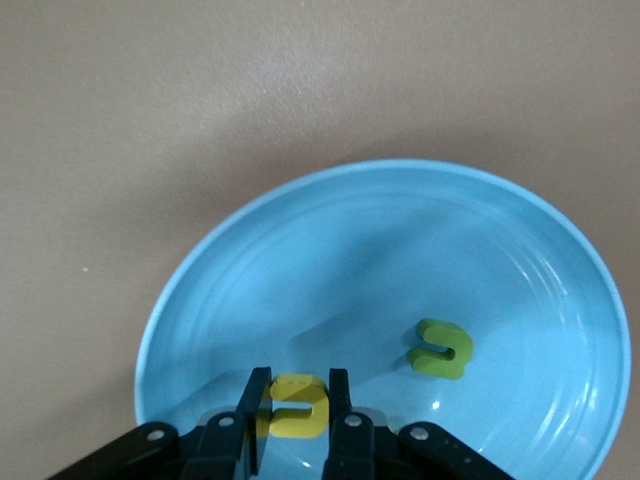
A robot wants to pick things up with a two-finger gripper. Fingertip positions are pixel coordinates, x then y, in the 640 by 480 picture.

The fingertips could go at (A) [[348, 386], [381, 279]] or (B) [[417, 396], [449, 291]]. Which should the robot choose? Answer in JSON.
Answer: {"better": "B", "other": "misses"}

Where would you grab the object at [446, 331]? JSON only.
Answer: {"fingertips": [[370, 334], [506, 359]]}

